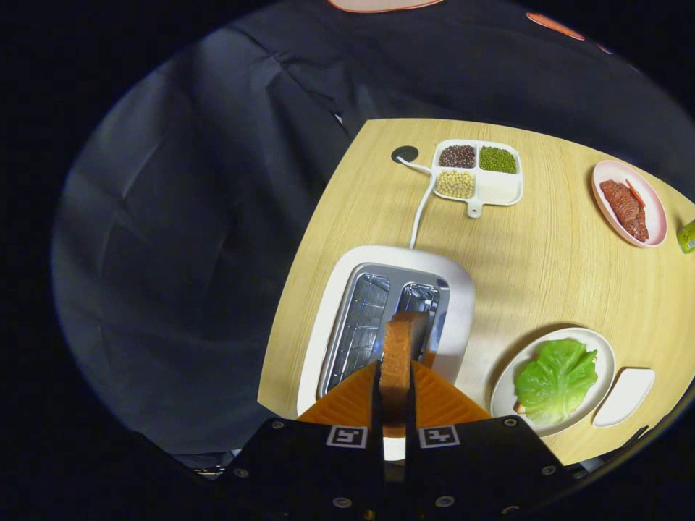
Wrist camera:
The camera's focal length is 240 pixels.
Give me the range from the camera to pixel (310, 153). approx. 76.8 cm
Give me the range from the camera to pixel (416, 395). approx. 9.2 cm
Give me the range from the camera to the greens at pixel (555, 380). approx. 17.3 cm
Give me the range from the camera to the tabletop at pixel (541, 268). approx. 25.4 cm
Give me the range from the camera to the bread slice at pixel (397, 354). approx. 11.2 cm
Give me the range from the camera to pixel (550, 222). approx. 26.5 cm
